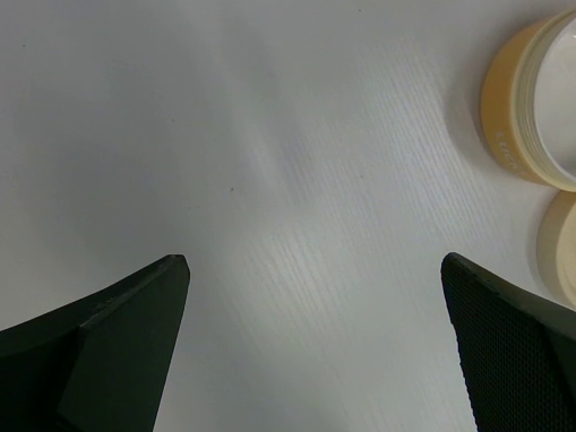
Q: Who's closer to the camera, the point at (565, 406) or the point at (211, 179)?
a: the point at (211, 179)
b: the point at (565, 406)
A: b: the point at (565, 406)
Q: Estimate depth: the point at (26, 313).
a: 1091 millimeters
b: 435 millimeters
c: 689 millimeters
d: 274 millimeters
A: d: 274 millimeters
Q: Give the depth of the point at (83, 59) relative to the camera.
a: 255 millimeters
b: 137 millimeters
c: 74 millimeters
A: a: 255 millimeters
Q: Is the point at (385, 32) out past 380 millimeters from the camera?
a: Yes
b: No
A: b: No
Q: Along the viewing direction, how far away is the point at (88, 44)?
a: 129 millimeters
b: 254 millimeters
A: b: 254 millimeters
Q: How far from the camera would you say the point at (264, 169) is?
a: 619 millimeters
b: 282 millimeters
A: b: 282 millimeters
